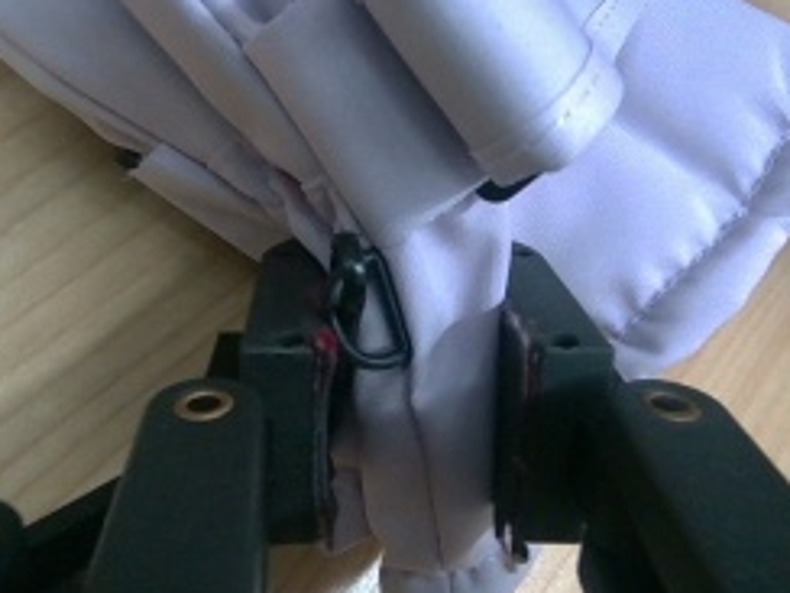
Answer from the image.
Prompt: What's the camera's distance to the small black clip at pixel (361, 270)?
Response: Measured from the camera, the small black clip at pixel (361, 270) is 8.3 cm away.

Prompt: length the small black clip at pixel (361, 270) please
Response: The estimated length of the small black clip at pixel (361, 270) is 1.7 cm.

